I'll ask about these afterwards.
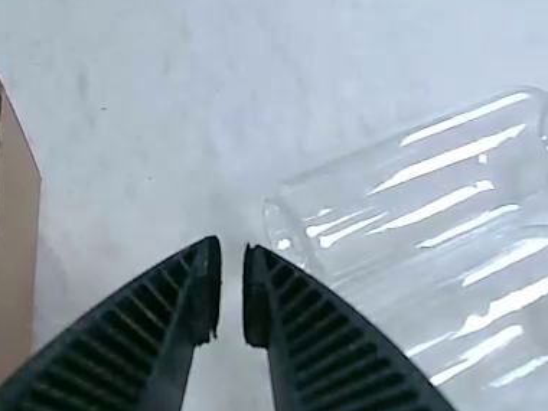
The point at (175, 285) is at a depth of 12.4 cm.
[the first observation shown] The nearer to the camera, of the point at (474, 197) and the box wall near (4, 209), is the box wall near (4, 209).
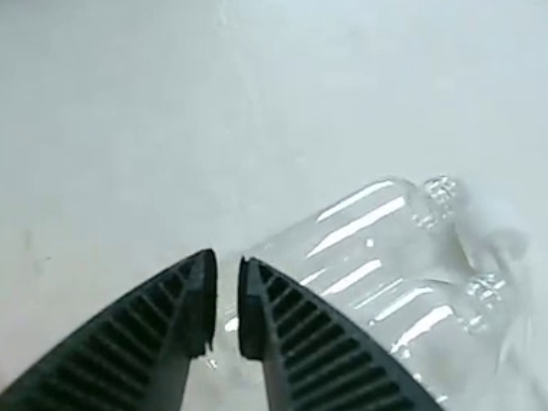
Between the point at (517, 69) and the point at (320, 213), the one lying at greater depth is the point at (517, 69).
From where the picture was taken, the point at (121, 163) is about 30.5 cm away.
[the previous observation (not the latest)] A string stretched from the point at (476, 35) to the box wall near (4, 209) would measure 19.3 cm.
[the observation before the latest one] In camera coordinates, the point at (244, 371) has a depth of 19.2 cm.
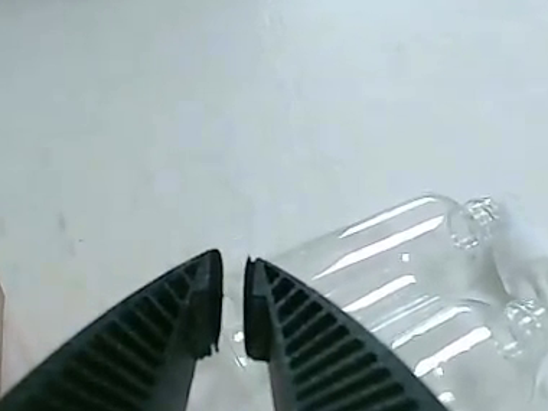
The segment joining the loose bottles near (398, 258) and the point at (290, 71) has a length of 13.7 cm.
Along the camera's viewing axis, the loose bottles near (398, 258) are 26.6 cm out.
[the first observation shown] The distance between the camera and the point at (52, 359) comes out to 9.7 cm.
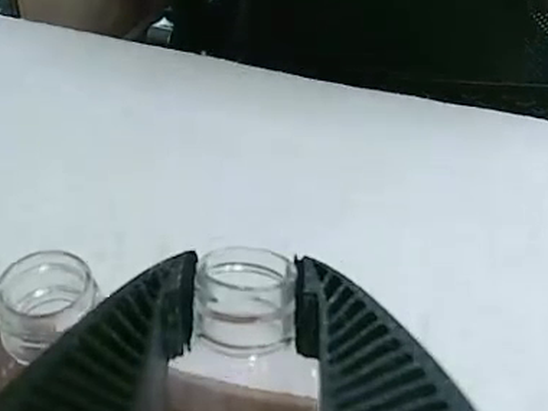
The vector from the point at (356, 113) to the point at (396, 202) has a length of 9.2 cm.
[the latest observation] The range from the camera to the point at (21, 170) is 34.5 cm.
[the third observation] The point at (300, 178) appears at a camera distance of 29.7 cm.
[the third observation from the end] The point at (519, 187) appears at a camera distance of 29.1 cm.
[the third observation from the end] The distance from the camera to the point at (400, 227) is 27.5 cm.
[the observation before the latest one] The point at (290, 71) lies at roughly 35.6 cm from the camera.
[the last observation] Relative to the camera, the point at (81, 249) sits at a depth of 30.3 cm.
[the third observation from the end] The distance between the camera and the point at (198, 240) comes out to 27.2 cm.
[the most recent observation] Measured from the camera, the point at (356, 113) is 41.6 cm away.
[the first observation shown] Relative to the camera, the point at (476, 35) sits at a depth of 26.3 cm.
